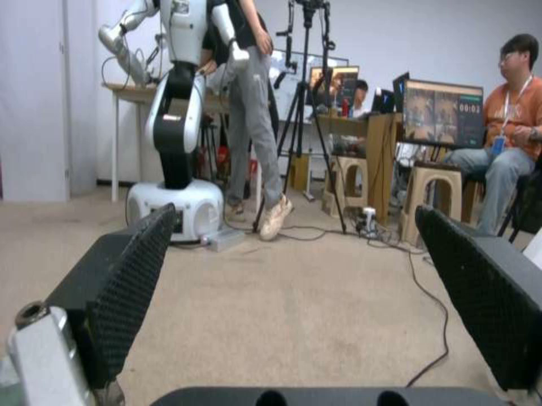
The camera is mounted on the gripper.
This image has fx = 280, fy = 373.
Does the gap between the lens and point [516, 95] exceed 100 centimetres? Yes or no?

yes

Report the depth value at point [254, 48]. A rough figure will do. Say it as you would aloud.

one hundred fifty-eight centimetres

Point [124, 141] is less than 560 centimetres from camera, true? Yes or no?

yes

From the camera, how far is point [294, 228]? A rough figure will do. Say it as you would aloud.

one hundred seventy-nine centimetres

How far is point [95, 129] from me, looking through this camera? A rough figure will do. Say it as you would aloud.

two hundred twenty-two centimetres

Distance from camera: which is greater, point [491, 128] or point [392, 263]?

point [491, 128]

